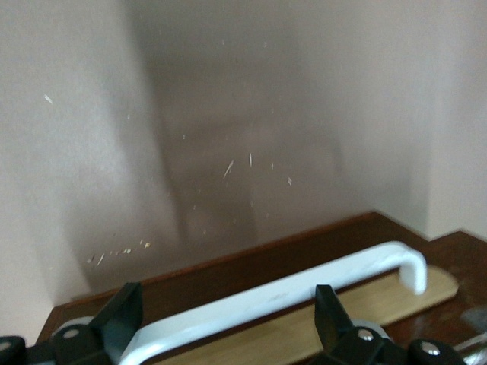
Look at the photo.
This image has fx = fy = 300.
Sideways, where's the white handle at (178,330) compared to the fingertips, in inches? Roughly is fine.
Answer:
About 1 in left.
